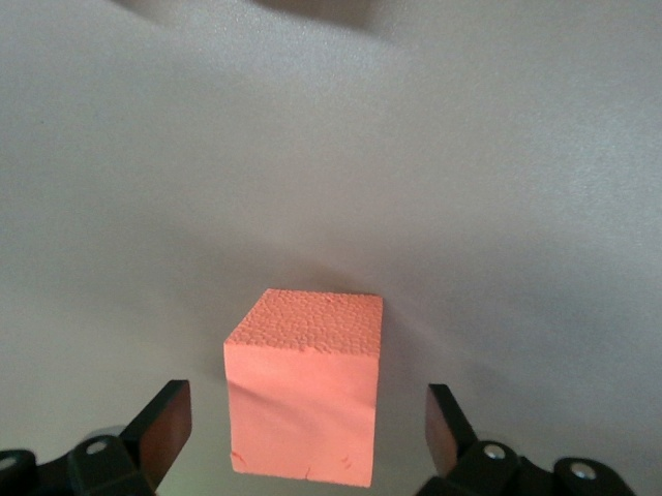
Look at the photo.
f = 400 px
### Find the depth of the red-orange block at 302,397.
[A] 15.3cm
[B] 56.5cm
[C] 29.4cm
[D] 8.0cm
A

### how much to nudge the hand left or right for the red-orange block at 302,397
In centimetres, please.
0.2cm to the left

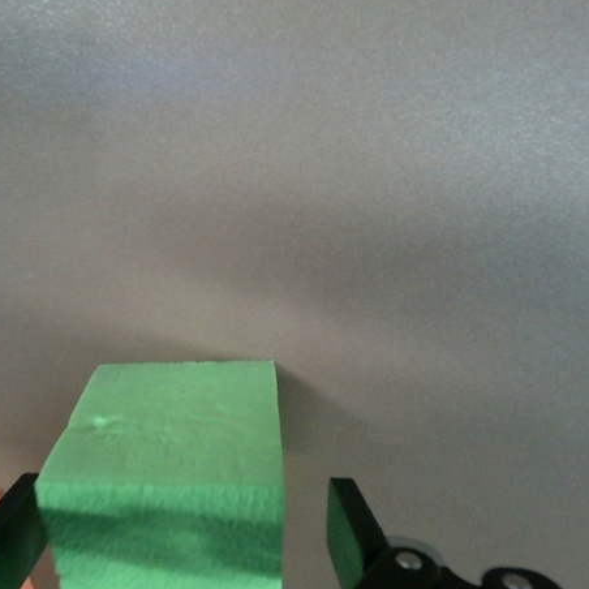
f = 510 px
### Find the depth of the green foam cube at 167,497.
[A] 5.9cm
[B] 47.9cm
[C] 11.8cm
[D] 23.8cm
C

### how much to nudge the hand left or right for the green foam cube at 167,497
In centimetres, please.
0.2cm to the left

